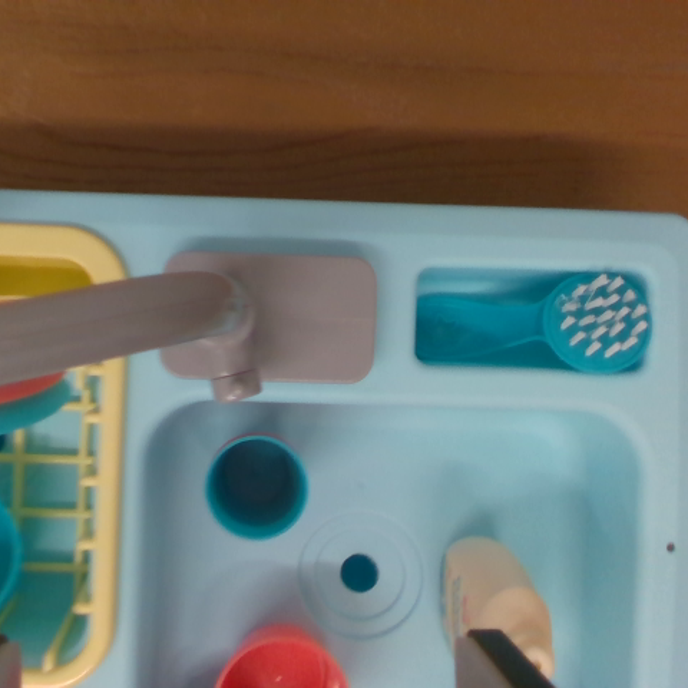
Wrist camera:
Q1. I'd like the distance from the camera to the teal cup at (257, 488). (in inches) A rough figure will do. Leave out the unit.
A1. 16

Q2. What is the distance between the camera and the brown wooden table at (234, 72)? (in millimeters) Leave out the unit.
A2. 455

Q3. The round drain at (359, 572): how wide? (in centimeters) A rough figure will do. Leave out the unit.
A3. 6

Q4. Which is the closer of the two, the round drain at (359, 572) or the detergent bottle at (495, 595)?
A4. detergent bottle

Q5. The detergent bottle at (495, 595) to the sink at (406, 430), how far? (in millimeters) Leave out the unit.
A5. 94

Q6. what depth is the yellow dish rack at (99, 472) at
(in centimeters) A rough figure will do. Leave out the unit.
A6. 34

